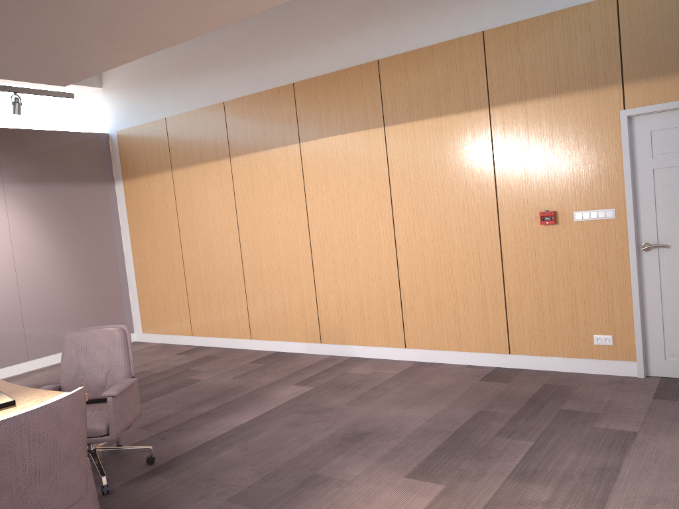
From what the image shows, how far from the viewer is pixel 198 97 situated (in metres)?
7.31

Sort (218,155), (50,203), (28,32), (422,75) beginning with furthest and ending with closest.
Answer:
(50,203) → (218,155) → (422,75) → (28,32)

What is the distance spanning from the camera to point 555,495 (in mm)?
3082

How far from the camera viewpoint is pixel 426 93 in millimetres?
5554

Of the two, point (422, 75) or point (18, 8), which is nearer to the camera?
point (18, 8)

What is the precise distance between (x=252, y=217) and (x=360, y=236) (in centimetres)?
153

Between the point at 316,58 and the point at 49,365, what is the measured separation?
16.9ft

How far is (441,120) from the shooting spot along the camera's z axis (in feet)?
18.1

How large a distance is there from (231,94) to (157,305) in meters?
3.18

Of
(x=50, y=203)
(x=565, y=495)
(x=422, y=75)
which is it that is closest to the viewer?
(x=565, y=495)

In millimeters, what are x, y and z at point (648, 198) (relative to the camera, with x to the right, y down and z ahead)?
(2437, -442, 4643)

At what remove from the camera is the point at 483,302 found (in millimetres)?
5481

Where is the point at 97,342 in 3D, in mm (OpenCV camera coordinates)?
(-1695, 616, 4123)

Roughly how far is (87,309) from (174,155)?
2.46m

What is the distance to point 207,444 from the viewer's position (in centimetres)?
430

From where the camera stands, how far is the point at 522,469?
134 inches

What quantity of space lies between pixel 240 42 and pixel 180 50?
3.39ft

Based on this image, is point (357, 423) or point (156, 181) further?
point (156, 181)

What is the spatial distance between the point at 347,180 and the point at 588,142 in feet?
7.87

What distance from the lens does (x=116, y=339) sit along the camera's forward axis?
161 inches

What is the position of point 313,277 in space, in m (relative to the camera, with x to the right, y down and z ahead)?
(-0.29, 0.26, 6.60)

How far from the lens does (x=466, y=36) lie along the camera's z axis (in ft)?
17.3

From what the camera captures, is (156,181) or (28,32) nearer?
(28,32)
